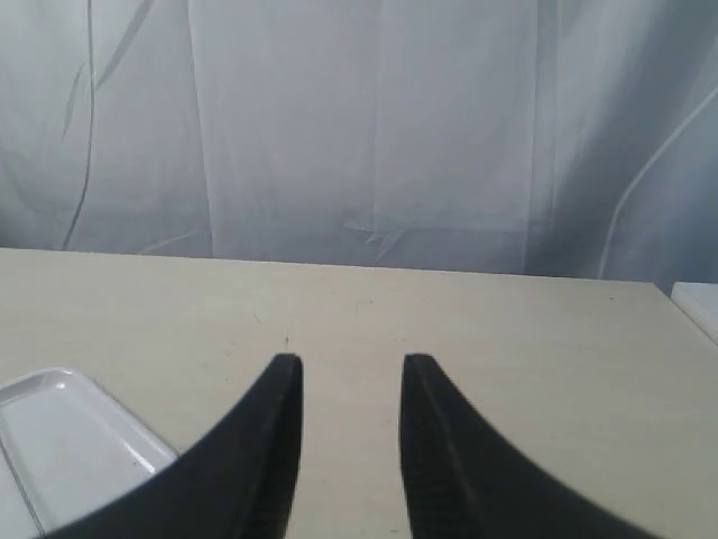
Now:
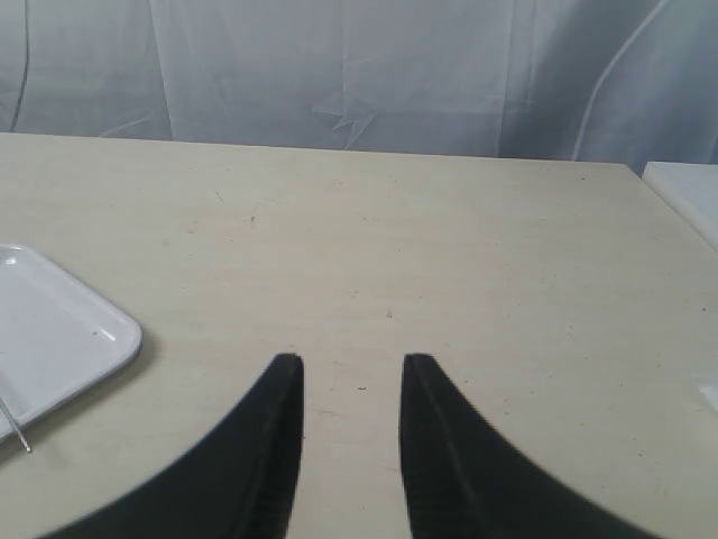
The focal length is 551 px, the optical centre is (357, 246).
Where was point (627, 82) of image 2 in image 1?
[648, 202]
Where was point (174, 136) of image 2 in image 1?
[214, 253]
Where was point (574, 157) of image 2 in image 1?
[600, 275]
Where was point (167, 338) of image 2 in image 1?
hidden
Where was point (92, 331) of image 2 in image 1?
[132, 461]
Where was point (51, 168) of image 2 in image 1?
[101, 287]
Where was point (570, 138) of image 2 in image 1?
[595, 254]
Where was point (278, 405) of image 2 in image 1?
on the gripper
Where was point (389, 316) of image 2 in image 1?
hidden
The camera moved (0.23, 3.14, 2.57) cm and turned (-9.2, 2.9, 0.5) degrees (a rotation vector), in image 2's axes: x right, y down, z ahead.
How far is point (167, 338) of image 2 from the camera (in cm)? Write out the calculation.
Match in image 1: hidden, so can't triangulate
Depth by eye ~ 38.3 cm
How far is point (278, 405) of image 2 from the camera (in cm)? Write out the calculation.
Match in image 1: it moves with the camera, so can't triangulate
Depth by eye ~ 9.1 cm
